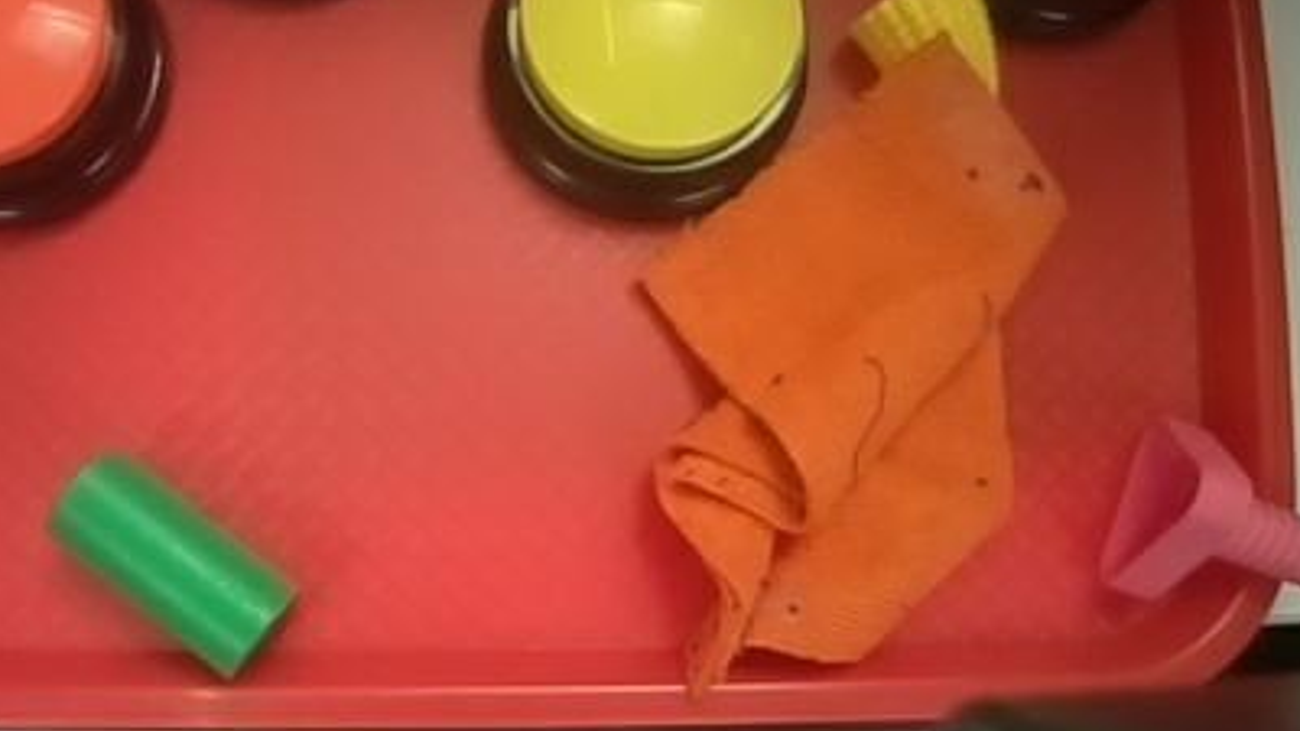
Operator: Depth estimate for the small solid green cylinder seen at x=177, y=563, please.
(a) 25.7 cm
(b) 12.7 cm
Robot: a
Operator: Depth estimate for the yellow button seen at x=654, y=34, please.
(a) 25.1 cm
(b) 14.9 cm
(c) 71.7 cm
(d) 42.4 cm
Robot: a
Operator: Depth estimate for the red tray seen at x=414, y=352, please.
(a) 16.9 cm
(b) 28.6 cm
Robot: b
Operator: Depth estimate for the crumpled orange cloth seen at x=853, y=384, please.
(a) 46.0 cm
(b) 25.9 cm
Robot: b
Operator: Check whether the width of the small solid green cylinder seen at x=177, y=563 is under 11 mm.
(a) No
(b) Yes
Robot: a
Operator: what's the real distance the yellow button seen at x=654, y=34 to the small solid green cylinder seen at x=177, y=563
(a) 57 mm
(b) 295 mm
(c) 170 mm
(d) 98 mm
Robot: c
